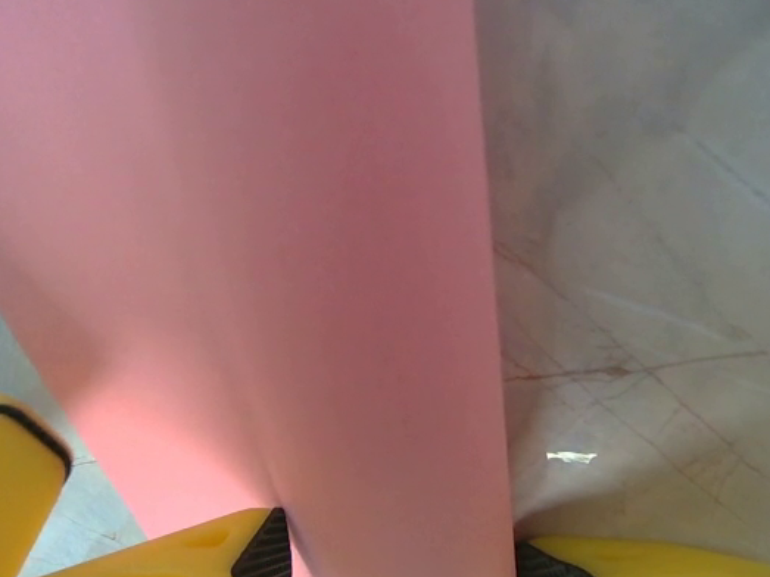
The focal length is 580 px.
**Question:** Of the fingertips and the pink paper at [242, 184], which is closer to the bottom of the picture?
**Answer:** The fingertips.

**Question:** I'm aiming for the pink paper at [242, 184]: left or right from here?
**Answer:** Left.

